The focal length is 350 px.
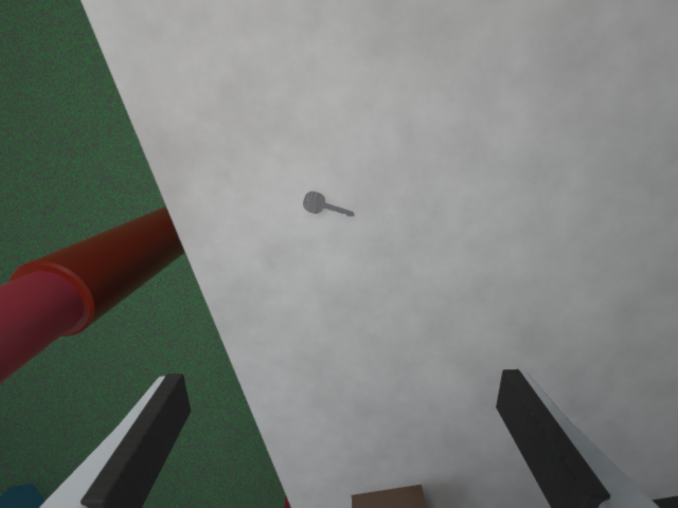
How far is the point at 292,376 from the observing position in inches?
16.86

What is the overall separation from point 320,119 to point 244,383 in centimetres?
32.0

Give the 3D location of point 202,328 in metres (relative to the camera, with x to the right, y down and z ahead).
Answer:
(-0.524, 0.288, 1.350)

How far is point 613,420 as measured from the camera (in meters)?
0.45

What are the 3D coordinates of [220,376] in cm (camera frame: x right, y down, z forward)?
(-47.9, 49.6, 142.1)

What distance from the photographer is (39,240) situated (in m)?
1.24

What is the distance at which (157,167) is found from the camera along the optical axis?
1.143ft

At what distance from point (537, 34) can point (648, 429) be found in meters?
0.50

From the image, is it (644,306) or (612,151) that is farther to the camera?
(644,306)

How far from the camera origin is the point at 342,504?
0.50m

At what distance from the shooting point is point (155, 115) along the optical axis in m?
0.33

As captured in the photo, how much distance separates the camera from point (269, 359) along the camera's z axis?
42.0 cm

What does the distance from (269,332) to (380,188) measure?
20.7 cm

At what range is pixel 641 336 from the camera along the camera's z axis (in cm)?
40.9

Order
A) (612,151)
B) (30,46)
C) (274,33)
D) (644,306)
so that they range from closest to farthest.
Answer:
(274,33)
(612,151)
(644,306)
(30,46)

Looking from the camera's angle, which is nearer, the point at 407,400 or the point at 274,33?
the point at 274,33

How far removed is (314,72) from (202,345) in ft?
4.21
